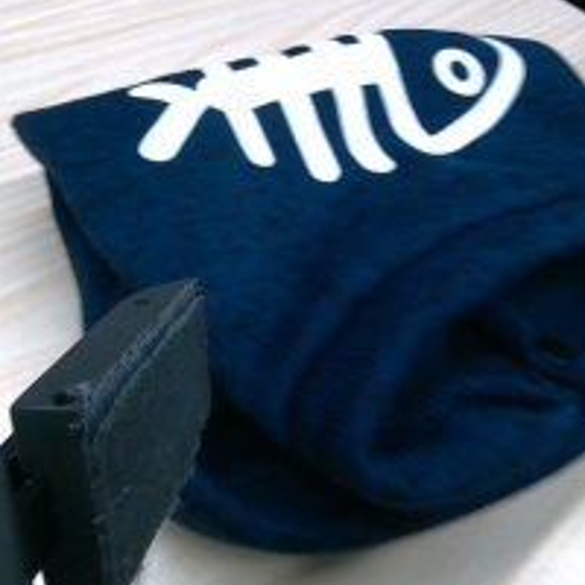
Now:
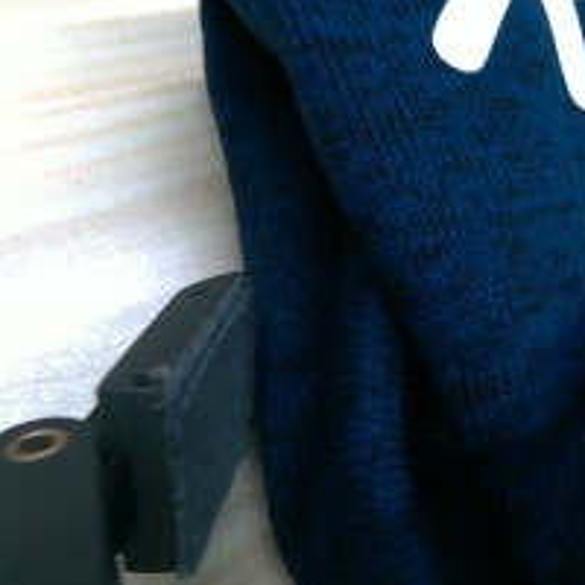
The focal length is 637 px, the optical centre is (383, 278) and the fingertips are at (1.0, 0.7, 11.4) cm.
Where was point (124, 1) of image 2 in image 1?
out of view
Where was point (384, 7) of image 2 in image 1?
[111, 139]
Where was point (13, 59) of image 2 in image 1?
out of view
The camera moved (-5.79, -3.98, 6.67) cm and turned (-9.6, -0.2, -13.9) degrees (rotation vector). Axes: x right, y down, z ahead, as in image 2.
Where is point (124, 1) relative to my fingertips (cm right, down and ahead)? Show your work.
In image 1: out of view, so can't triangulate
Depth ≈ 14.3 cm
Right of the camera = (x − centre x) × depth ÷ focal length = (124 − 383) × 14.3 ÷ 637 = -5.8 cm
Down from the camera = (y − centre y) × depth ÷ focal length = (1 − 278) × 14.3 ÷ 637 = -6.2 cm
Offset = (right, down, depth) − fingertips = (-5.8, -6.2, 14.3) − (1.0, 0.7, 11.4) = (-6.8, -6.9, 2.9) cm
Is that point where the fingertips would close? no
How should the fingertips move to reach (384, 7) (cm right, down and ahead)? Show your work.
In image 1: (111, 139)
Lens distortion: small
With the camera's turn undone = (111, 139) rotated by (9.6, 0.2, 13.9) degrees = (154, -43)
Disparity in x = 154 − 384 = -230 px
Pixels from centre = 154 − 383 = -229 px
Depth = (focal length × move right − pixels from centre × move ahead) ÷ disparity = (637 × (-5.79) − (-229) × 6.67) ÷ (-230) = (-3688.23 − (-1527.43)) ÷ (-230) = -2160.8 ÷ (-230) = 9.4 cm
Right of the camera = (x − centre x) × depth ÷ focal length = (384 − 383) × 9.4 ÷ 637 = 0.0 cm
Down from the camera = (y − centre y) × depth ÷ focal length = (7 − 278) × 9.4 ÷ 637 = -4.0 cm
Offset = (right, down, depth) − fingertips = (0.0, -4.0, 9.4) − (1.0, 0.7, 11.4) = (-1.0, -4.7, -2.0) cm
Is that point where the fingertips would close? no
